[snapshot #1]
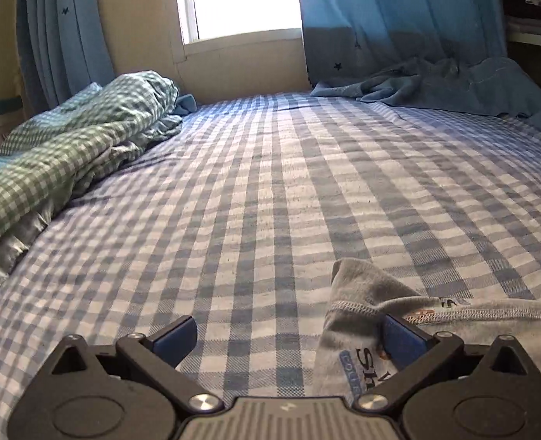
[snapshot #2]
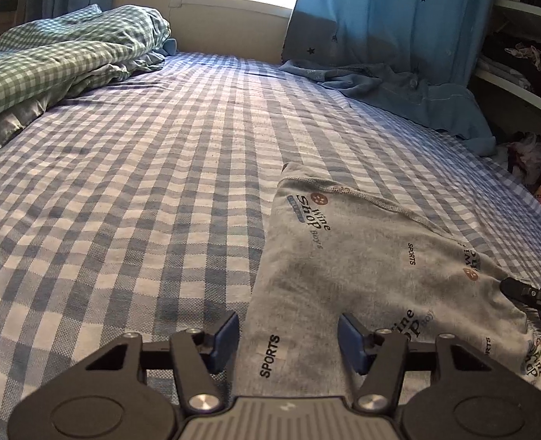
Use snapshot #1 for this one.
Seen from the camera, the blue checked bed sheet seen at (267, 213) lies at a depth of 11.6 inches.
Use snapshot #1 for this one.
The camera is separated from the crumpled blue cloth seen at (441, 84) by 33.4 inches.
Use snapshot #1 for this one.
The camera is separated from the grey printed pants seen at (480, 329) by 4.2 inches.
